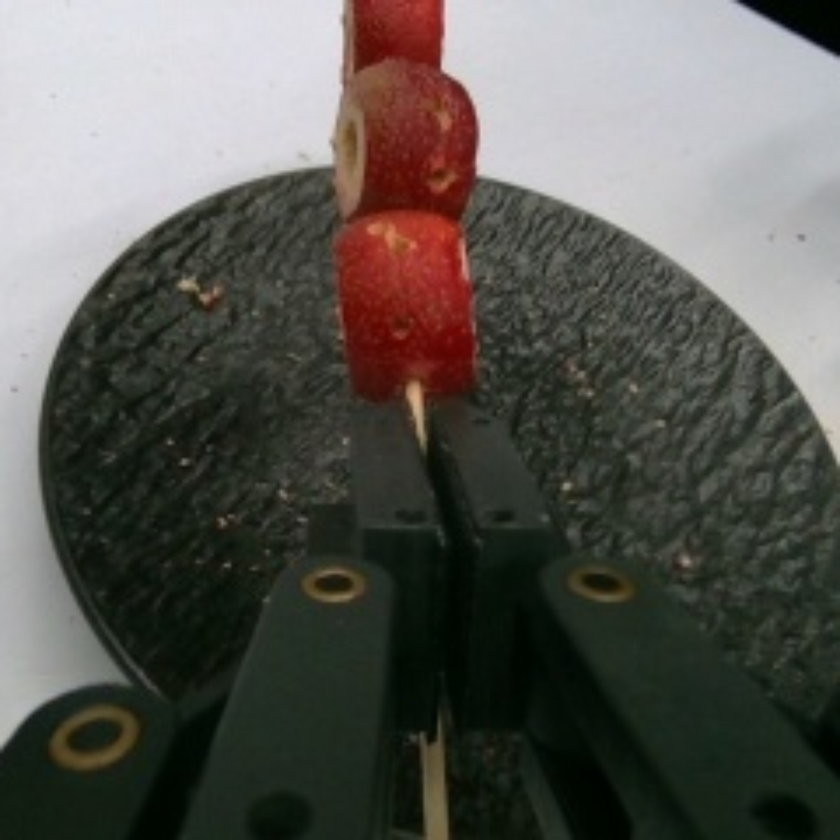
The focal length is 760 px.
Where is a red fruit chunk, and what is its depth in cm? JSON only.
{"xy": [397, 250], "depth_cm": 10.9}
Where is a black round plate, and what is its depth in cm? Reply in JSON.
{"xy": [642, 393], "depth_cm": 22.5}
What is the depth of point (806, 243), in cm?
31.3
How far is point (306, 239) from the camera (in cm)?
23.7
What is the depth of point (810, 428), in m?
0.213
